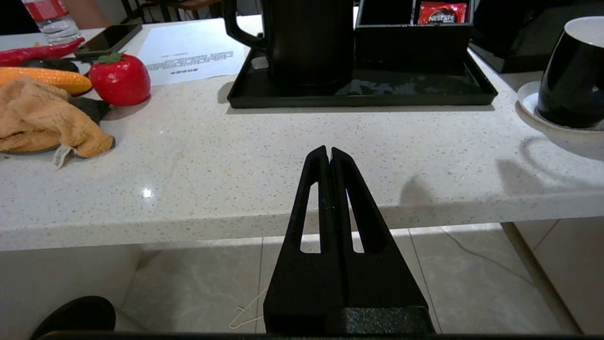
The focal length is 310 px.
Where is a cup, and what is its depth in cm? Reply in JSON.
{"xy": [571, 89], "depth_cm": 32.3}
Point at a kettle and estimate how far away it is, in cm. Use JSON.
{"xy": [307, 41], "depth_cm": 41.1}
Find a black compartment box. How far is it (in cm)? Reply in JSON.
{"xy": [397, 41], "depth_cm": 45.9}
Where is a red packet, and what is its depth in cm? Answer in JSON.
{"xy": [432, 13], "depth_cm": 47.0}
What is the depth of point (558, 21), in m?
0.41
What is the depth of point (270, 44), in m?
0.44
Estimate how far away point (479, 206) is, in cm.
29.5
